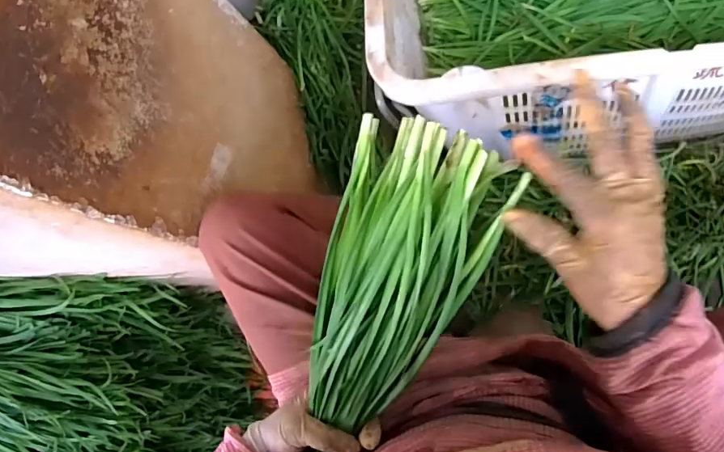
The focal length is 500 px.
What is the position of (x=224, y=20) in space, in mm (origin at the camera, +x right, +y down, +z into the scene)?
(-210, -289, 659)

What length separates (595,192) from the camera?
25.9 cm

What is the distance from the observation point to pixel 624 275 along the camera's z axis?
0.255 metres

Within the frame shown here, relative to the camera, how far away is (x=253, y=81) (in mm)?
719

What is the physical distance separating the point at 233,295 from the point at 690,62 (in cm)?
54.3

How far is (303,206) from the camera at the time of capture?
54.0 cm

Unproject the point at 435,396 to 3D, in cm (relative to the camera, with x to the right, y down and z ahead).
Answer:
(6.0, 15.0, 41.5)

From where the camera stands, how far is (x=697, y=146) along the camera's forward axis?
0.703 metres

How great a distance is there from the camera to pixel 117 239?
0.469 m

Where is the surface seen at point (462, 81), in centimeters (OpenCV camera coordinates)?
(10.1, -14.8, 48.6)

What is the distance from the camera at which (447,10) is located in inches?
29.85

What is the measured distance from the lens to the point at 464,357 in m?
0.434

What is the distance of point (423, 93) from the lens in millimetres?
505
